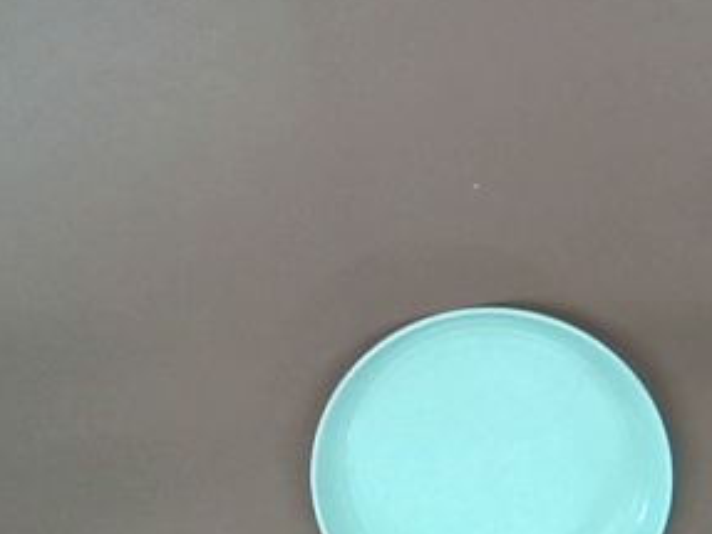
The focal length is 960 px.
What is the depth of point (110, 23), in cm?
51.7
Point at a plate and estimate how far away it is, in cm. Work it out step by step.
Location: (492, 455)
Edge pixels: (311, 476), (671, 476)
Size in the image = 671 - 311 = 360 px
Actual size ≈ 19.8 cm
Distance = focal length · actual size / size in the image = 960 · 19.8 / 360 = 52.8 cm
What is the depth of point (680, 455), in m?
0.541
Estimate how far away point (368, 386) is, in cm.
53.5
